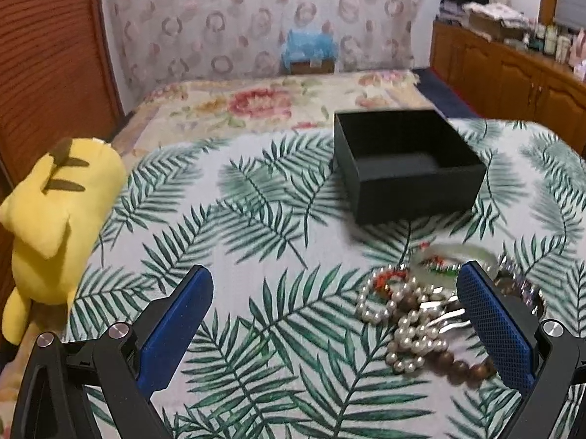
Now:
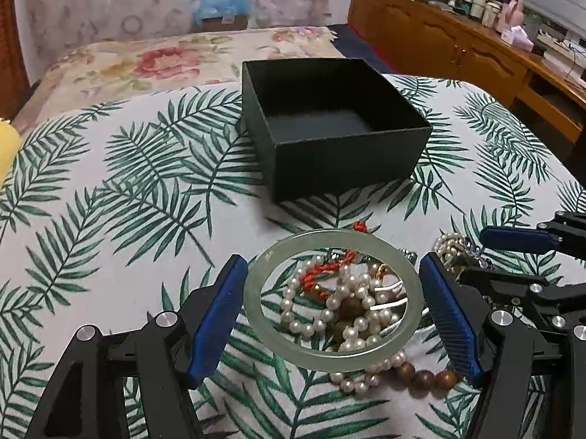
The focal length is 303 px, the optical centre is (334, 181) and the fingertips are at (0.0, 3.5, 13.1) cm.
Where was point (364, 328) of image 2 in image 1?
[415, 319]
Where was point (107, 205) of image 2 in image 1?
[220, 219]
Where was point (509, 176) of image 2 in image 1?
[562, 208]
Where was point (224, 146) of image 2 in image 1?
[320, 180]
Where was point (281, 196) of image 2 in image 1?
[364, 220]
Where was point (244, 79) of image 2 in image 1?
[336, 127]
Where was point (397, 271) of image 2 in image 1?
[452, 282]
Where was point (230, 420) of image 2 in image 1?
[301, 381]
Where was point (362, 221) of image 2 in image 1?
[427, 242]
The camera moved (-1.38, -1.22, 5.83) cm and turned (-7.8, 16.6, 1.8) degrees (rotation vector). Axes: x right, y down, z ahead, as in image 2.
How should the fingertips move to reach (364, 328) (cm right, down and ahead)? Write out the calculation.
Same point in image 1: (415, 319)
Lens distortion: significant, but it mostly cancels in the depth
Without the rotation = (415, 319) rotated by (7.8, -16.6, -1.8) degrees = (327, 267)
Parallax in y = 267 - 328 = -61 px
Pixels from centre = 267 - 181 = 86 px
Depth = (focal length * move down - pixels from centre * move ahead) / parallax = (303 * (-1.22) - 86 * 5.83) / (-61) = (-369.66 - 501.38) / (-61) = -871.04 / (-61) = 14.3 cm
Right of the camera ≈ 1.5 cm
Down from the camera ≈ 7.6 cm
From the fingertips = (right, down, depth) - fingertips = (1.5, 7.6, 14.3) - (0.0, 3.5, 13.1) = (1.5, 4.1, 1.2) cm
Between the fingers? no
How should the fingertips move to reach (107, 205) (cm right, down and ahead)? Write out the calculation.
Same point in image 1: (220, 219)
Lens distortion: too large to triangulate
Depth by eye ≈ 18.4 cm
Right of the camera ≈ -17.4 cm
Down from the camera ≈ 1.9 cm
From the fingertips = (right, down, depth) - fingertips = (-17.4, 1.9, 18.4) - (0.0, 3.5, 13.1) = (-17.4, -1.6, 5.3) cm
Between the fingers? no
